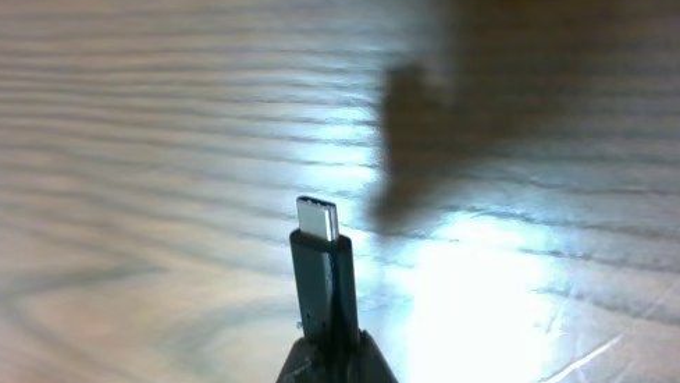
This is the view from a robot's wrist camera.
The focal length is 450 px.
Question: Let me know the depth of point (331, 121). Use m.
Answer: around 0.101 m

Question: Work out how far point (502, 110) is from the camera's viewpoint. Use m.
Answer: around 0.089 m

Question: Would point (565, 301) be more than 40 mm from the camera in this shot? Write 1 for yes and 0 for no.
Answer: 1

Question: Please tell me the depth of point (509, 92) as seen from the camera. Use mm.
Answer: around 87 mm

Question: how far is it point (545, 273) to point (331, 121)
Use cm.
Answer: around 5.9 cm

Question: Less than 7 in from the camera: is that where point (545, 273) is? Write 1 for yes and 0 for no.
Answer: 1

